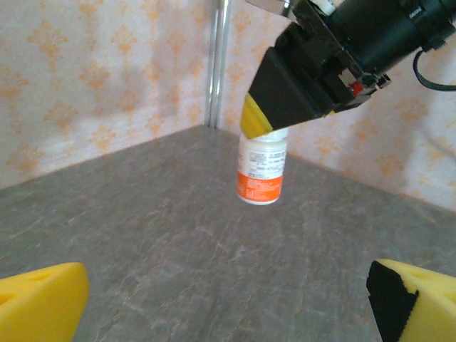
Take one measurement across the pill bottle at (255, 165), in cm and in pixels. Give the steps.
True span ~ 4.2 cm
Opposite edges: (238, 165), (283, 167)
Span in pixels = sqrt((283 - 238)**2 + (167 - 165)**2) = 45 px
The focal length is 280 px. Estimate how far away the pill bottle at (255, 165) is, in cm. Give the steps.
Depth = focal length * true span / span in pixels = 280 * 4.2 / 45 = 26.1 cm
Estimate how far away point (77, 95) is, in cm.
51.1
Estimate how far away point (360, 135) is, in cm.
62.9
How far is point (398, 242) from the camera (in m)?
0.43
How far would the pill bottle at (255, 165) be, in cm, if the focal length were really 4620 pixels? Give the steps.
Depth = focal length * true span / span in pixels = 4620 * 4.2 / 45 = 431.2 cm
